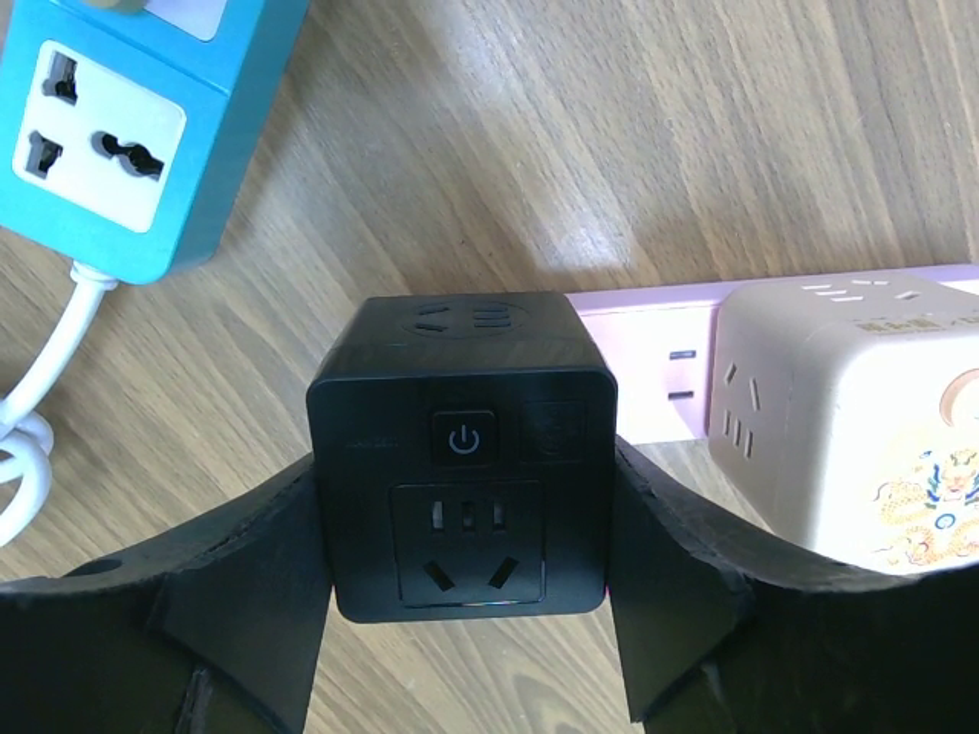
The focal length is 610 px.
- I'm about to grab the black cube adapter. How wide is it, in cm? A rough figure will do. Return JSON.
- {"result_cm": 6}
- Where along the depth axis is the black cube adapter, counting from the camera, in cm? A rough figure will do. Return JSON.
- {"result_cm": 11}
